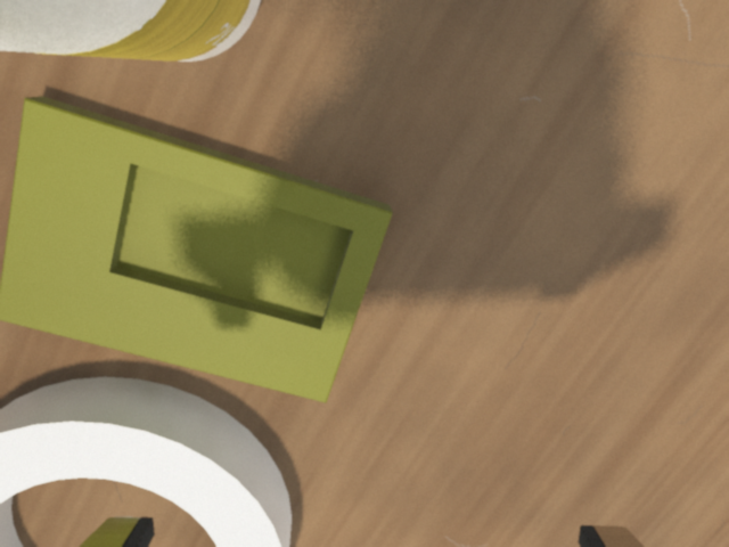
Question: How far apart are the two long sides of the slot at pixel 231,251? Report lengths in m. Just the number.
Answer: 0.031

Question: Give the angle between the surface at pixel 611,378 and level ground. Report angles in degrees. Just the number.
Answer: 0

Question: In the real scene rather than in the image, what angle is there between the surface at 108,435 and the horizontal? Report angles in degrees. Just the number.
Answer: 0

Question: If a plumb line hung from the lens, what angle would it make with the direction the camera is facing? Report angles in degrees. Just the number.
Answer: 20

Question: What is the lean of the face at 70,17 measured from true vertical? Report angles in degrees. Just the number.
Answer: 19

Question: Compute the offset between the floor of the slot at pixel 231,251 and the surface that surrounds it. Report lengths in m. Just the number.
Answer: 0.006

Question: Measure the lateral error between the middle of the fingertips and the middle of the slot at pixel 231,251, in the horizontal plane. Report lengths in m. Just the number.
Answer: 0.050

